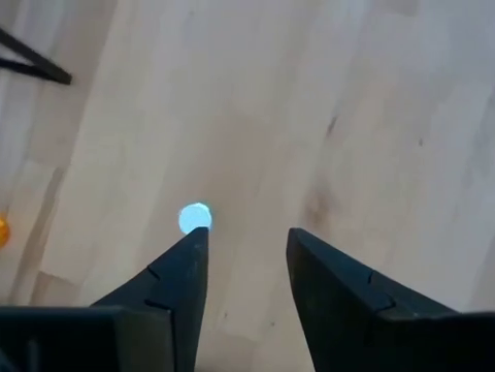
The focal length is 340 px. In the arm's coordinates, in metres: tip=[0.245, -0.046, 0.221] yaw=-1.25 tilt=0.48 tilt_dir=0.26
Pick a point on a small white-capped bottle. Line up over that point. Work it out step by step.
Small white-capped bottle: pixel (195, 218)
Where the gripper would land: (221, 237)
Offset right in the image ≈ -0.024 m
Offset up in the image ≈ 0.016 m
Image right, in the arm's axes = (cos(yaw), sin(yaw)) = (cos(-1.25), sin(-1.25)) = (0.315, -0.949)
Image up, in the arm's axes = (-sin(yaw), cos(yaw)) = (0.949, 0.315)
Move = offset right * image right + offset up * image up = -0.024 * (0.315, -0.949) + 0.016 * (0.949, 0.315) = (0.008, 0.028) m
Goal = tip + move = (0.245, -0.046) + (0.008, 0.028) = (0.253, -0.018) m
Length of the move = sqrt(0.008^2 + 0.028^2) = 0.029 m
Lined up before moving (within 0.02 m)? 0.029 >= 0.02, so no
